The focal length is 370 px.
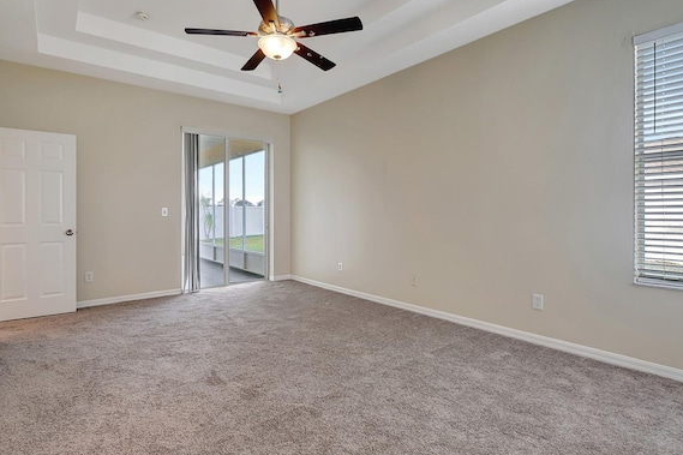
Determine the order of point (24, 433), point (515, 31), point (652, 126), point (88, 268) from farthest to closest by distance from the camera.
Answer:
point (88, 268), point (515, 31), point (652, 126), point (24, 433)

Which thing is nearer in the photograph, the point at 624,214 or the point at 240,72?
the point at 624,214

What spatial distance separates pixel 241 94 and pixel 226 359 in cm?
393

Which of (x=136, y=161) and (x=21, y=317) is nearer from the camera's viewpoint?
(x=21, y=317)

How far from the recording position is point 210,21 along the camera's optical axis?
3942 mm

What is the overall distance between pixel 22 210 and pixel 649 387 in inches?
232

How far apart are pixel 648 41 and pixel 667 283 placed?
5.83ft

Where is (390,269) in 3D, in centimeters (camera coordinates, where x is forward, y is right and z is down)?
(484, 63, 54)

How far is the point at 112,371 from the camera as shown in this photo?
8.79 ft

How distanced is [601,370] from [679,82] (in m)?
2.16

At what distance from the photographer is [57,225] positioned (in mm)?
4130

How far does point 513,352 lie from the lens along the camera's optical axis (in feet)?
10.6

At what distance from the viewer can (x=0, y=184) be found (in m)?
3.78

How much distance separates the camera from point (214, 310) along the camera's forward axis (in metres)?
4.43

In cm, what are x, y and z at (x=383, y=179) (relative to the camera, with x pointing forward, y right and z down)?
(491, 54, -63)

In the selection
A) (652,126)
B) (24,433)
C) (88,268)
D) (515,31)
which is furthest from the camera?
(88,268)

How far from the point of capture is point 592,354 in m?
3.13

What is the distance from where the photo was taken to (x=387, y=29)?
386cm

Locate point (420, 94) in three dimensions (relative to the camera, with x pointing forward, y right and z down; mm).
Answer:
(4420, 926, -1569)

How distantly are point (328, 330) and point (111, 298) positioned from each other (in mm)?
2984

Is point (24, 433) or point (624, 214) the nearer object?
point (24, 433)

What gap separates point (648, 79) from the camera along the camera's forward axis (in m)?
2.87

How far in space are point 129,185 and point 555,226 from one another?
4.95 metres
